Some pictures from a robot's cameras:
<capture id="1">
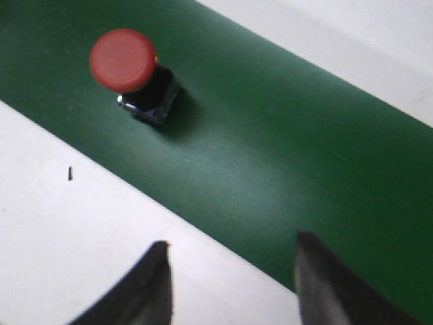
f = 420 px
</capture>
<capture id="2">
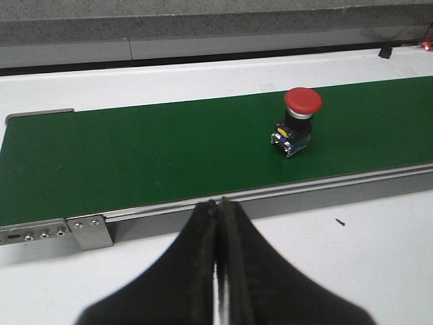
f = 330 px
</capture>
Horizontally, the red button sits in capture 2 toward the right.
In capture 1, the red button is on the left.
